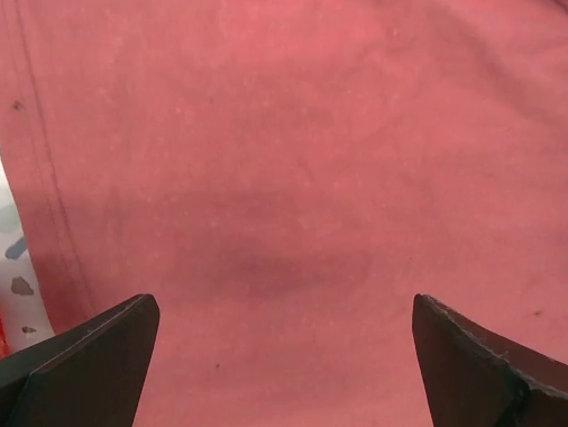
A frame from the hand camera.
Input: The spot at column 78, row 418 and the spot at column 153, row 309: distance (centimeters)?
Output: 5.2cm
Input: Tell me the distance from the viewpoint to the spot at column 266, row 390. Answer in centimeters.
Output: 23.6cm
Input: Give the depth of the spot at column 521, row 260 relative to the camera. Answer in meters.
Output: 0.247m
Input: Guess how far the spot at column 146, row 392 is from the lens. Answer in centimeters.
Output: 22.8cm
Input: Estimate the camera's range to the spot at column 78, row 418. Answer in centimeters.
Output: 9.6cm
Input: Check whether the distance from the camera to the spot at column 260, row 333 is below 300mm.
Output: Yes
